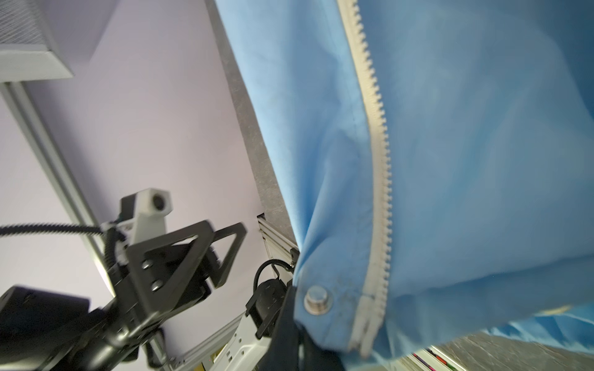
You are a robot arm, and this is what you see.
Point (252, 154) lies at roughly 55 cm from the camera.
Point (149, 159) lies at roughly 52 cm from the camera.
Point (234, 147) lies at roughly 63 cm from the camera.
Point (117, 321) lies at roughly 19 cm from the camera.
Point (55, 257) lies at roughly 44 cm from the camera.
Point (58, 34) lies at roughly 41 cm from the camera.
